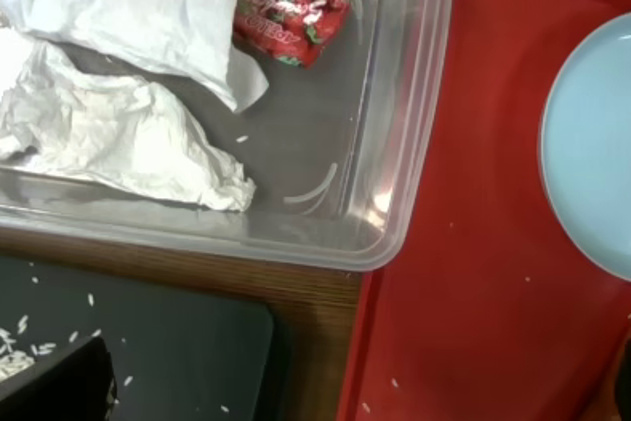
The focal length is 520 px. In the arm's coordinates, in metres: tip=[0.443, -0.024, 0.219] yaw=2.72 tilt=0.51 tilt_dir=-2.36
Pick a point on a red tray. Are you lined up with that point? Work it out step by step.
Red tray: pixel (494, 314)
Going straight down, the gripper lands at: (306, 265)
Gap right in the picture ~ 0.132 m
Gap up in the picture ~ -0.049 m
Picture right, in the arm's axes = (cos(yaw), sin(yaw)) = (cos(2.72), sin(2.72)) = (-0.912, 0.409)
Picture up, in the arm's axes = (-sin(yaw), cos(yaw)) = (-0.409, -0.912)
Move = gap right * picture right + gap up * picture up = 0.132 * (-0.912, 0.409) + (-0.049) * (-0.409, -0.912) = (-0.100, 0.099) m
Goal = tip + move = (0.443, -0.024) + (-0.100, 0.099) = (0.343, 0.075) m
Distance to move = sqrt((-0.100)**2 + 0.099**2) = 0.141 m
Lined up (within 0.02 m)? 0.141 >= 0.02, so no
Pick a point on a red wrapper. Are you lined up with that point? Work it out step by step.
Red wrapper: pixel (292, 12)
Going straight down, the gripper lands at: (306, 265)
Gap right in the picture ~ -0.004 m
Gap up in the picture ~ 0.133 m
Picture right, in the arm's axes = (cos(yaw), sin(yaw)) = (cos(2.72), sin(2.72)) = (-0.912, 0.409)
Picture up, in the arm's axes = (-sin(yaw), cos(yaw)) = (-0.409, -0.912)
Move = gap right * picture right + gap up * picture up = -0.004 * (-0.912, 0.409) + 0.133 * (-0.409, -0.912) = (-0.051, -0.123) m
Goal = tip + move = (0.443, -0.024) + (-0.051, -0.123) = (0.392, -0.147) m
Distance to move = sqrt((-0.051)**2 + (-0.123)**2) = 0.133 m
Lined up (within 0.02 m)? 0.133 >= 0.02, so no
